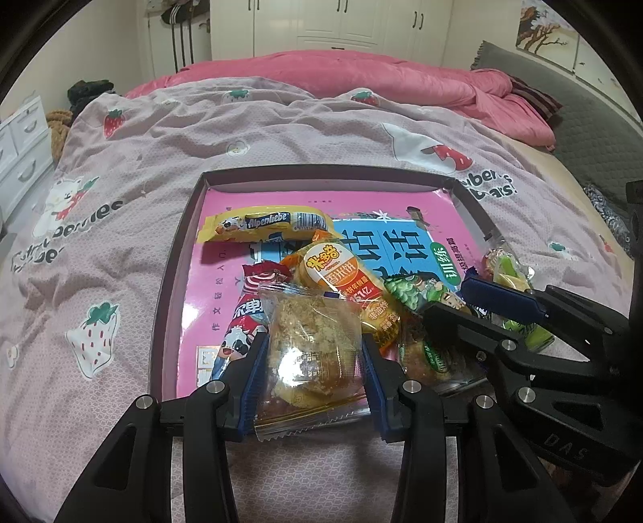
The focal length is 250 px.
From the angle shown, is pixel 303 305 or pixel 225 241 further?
pixel 225 241

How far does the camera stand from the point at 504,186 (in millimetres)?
294

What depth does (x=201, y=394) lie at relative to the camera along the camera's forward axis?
70mm

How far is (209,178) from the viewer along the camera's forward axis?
0.23m

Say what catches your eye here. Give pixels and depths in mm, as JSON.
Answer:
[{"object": "strawberry-print quilt", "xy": [120, 200], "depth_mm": 211}]

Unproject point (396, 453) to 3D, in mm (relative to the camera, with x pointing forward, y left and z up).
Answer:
(120, -50, -111)

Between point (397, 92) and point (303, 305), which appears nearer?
point (303, 305)

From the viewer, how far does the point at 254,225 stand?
0.19 metres

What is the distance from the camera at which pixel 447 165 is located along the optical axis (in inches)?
12.54

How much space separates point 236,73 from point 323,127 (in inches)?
13.77

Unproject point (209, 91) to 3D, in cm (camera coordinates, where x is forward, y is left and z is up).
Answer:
(37.0, 21.9, 37.7)

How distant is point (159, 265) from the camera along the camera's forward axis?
18.2cm

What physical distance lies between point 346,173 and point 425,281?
0.534 feet

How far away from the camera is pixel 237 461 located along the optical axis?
111 mm

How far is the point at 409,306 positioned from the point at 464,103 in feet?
3.16

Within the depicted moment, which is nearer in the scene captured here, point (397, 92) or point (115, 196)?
point (115, 196)

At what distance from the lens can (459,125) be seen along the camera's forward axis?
0.43 meters

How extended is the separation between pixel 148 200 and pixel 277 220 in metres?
0.17
